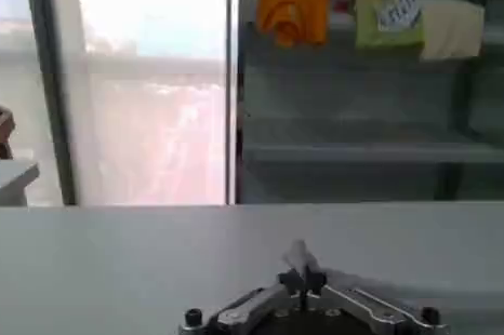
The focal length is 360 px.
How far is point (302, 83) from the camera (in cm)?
133.3
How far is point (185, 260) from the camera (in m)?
0.36
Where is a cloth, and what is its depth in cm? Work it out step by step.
Pixel: (293, 7)
Edge pixels: (256, 17), (328, 17)
Apparent size = 328 - 256 = 72 px
Actual size ≈ 18.3 cm
Distance = focal length × actual size / apparent size = 360 × 18.3 / 72 = 91.5 cm
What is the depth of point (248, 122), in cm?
130.1
